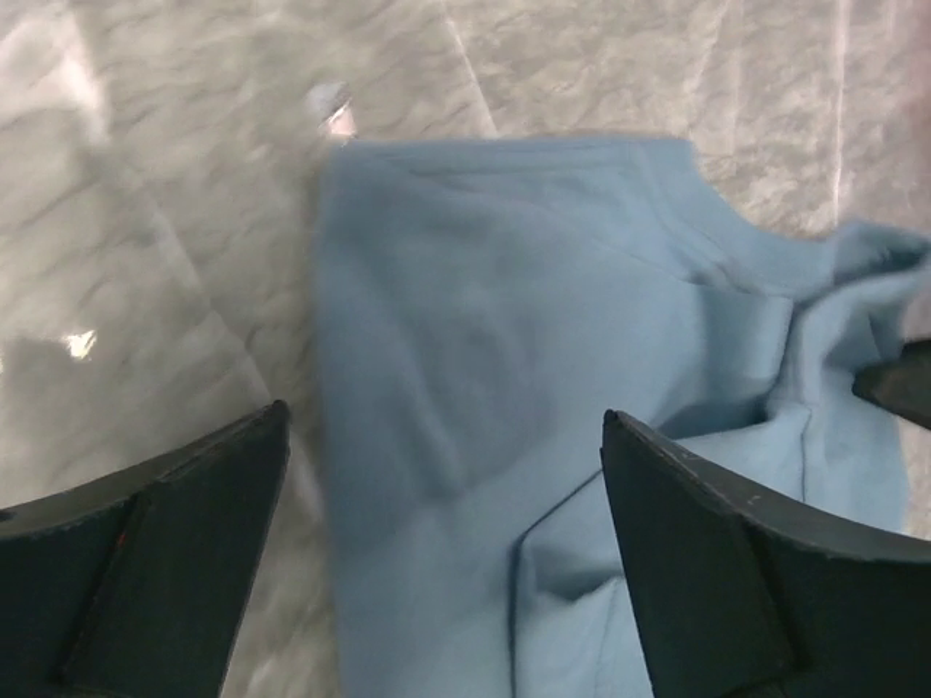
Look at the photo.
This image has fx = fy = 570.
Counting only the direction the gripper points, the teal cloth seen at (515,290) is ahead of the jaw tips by 53 millimetres.
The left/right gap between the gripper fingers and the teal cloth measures 22 millimetres right.
